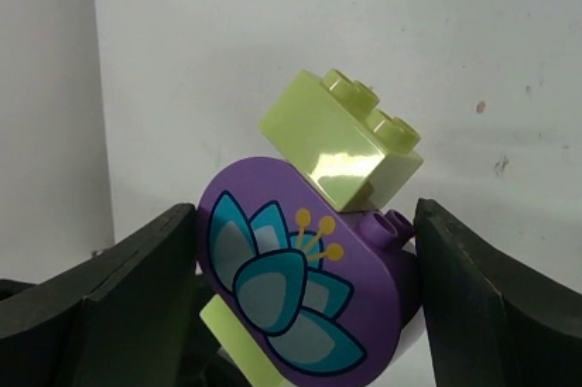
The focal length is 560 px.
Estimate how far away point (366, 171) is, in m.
0.128
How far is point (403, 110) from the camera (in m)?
0.283
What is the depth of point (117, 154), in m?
0.636
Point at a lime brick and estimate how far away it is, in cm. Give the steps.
Position in the image: (339, 144)
Endpoints: (286, 88), (397, 188)
Size in pixels = √((397 - 286)² + (188 - 88)²) = 149 px
Physical size ≈ 3.7 cm
Distance from the camera = focal length · physical size / size in pixels = 560 · 3.7 / 149 = 13.9 cm
